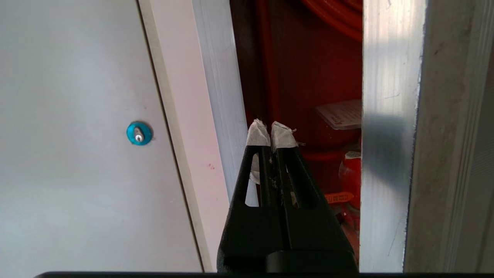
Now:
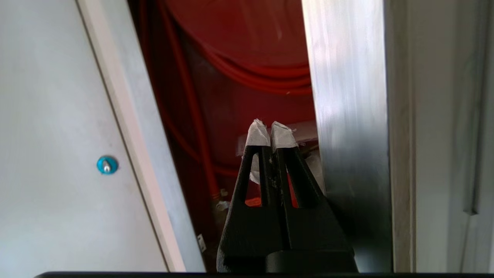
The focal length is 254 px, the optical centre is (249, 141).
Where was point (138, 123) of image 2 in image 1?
[204, 64]
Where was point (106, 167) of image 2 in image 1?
[138, 136]
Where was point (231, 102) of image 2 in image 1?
[313, 60]
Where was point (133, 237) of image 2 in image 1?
[163, 223]
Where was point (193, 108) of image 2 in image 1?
[267, 60]
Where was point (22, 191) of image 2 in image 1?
[35, 156]
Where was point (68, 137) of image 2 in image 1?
[93, 92]
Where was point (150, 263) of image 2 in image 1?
[181, 256]
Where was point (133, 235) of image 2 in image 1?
[164, 221]
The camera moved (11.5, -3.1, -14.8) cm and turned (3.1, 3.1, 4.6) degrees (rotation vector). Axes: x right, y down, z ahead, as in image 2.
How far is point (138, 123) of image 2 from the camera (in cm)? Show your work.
Same point in image 1: (204, 64)
Lens distortion: small
Without the rotation = (204, 64) rotated by (-3.1, -3.1, -4.6) degrees = (185, 82)
Parallax in x = 185 - 138 = 47 px
Pixels from centre = 185 - 249 = -64 px
Depth = (focal length * move right - pixels from centre * move ahead) / parallax = (254 * 11.5 - (-64) * (-14.8)) / 47 = (2921 - 947.2) / 47 = 1973.8 / 47 = 42.0 cm
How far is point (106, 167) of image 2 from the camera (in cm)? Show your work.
Same point in image 1: (138, 136)
Lens distortion: small
Without the rotation = (138, 136) rotated by (-3.1, -3.1, -4.6) degrees = (122, 160)
Parallax in x = 122 - 106 = 16 px
Pixels from centre = 122 - 249 = -127 px
Depth = (focal length * move right - pixels from centre * move ahead) / parallax = (254 * 11.5 - (-127) * (-14.8)) / 16 = (2921 - 1879.6) / 16 = 1041.4 / 16 = 65.1 cm
